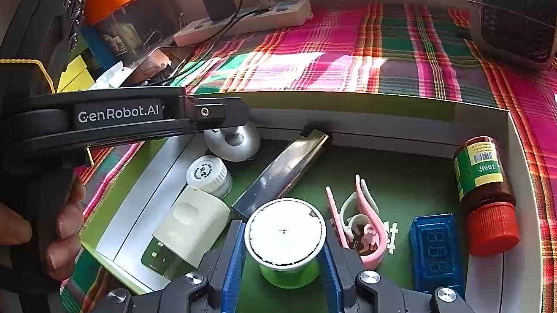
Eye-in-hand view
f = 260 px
If a robot that mixes up left and right were told to grab the one on the right in this view, which of the metal bar or the pink clip would it grab? the metal bar
If a bug swapped left and right in a detector, which object would it wrongly call the left one, the green spool or the red-capped bottle at <485, 190>? the red-capped bottle
Measured horizontally, which is nearer the right border of the photo: the green spool or the blue display? the blue display
To slide the red-capped bottle at <485, 190> toward the centre of the photo, which side of it should I push, left or right? right
If the camera image is displayed rotated a half-turn, which side, right or left, would the blue display be on relative to the metal bar? left
To focus on the blue display instead of the metal bar, should a photographer set the lens nearer or farther? nearer
